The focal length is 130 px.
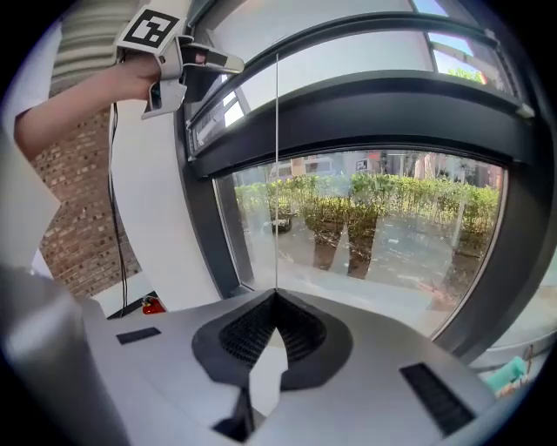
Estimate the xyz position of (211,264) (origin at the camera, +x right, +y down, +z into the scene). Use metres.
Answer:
(-0.302, 0.181, 0.540)

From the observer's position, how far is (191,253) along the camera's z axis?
0.494m

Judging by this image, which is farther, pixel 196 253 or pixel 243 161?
pixel 196 253

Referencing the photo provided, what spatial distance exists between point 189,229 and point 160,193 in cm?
17.9

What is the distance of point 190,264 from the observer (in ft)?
1.617

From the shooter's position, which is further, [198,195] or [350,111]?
[198,195]

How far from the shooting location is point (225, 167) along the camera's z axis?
325 mm

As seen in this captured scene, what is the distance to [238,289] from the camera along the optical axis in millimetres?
624

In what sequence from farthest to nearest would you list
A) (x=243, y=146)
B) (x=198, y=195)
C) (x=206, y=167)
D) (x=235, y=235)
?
(x=235, y=235) > (x=198, y=195) > (x=206, y=167) > (x=243, y=146)

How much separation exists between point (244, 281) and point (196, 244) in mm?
313

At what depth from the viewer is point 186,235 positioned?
0.475 m

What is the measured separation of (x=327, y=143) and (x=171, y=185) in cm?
52.9

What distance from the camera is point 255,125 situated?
8.70 inches

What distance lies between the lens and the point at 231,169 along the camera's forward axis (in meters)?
0.368

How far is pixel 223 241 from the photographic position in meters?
0.579

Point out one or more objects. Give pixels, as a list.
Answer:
- thin cord [277,172]
- bar [366,110]

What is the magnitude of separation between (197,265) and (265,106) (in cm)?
61.4

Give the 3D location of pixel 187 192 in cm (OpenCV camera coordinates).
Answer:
(-34.4, -12.1, 43.4)
